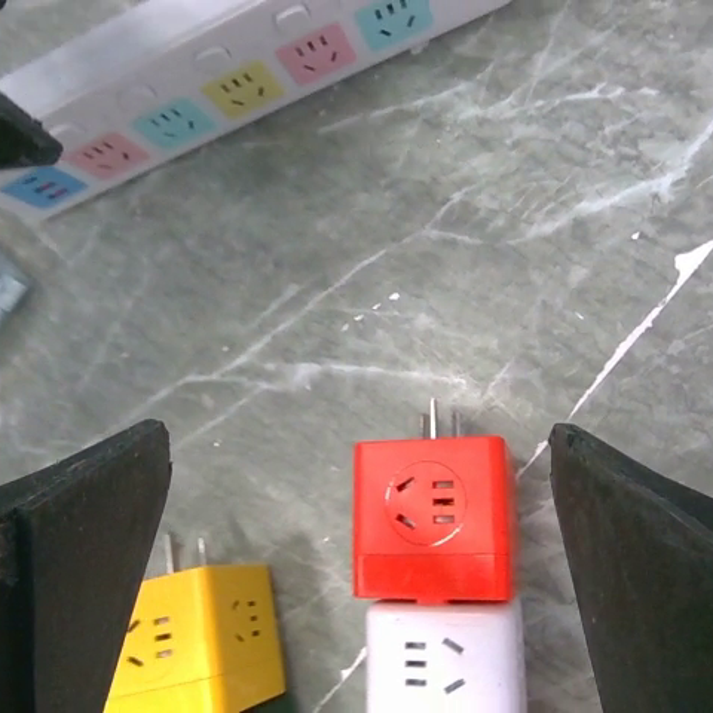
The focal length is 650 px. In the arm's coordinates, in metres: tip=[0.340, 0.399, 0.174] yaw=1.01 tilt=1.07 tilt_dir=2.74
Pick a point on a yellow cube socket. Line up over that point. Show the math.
Yellow cube socket: at (201, 652)
Going straight down, the gripper lands at: (444, 449)
Error right in the image ≈ -0.099 m
Error up in the image ≈ -0.080 m
Image right, in the arm's axes = (cos(yaw), sin(yaw)) = (cos(1.01), sin(1.01)) = (0.532, 0.847)
Image up, in the arm's axes = (-sin(yaw), cos(yaw)) = (-0.847, 0.532)
Move = error right × image right + error up × image up = -0.099 × (0.532, 0.847) + (-0.080) × (-0.847, 0.532) = (0.015, -0.126) m
Goal = tip + move = (0.340, 0.399) + (0.015, -0.126) = (0.355, 0.273) m
Length of the move = √(0.015² + (-0.126)²) = 0.127 m
Lined up to begin with (within 0.02 m)? 0.127 ≥ 0.02, so no
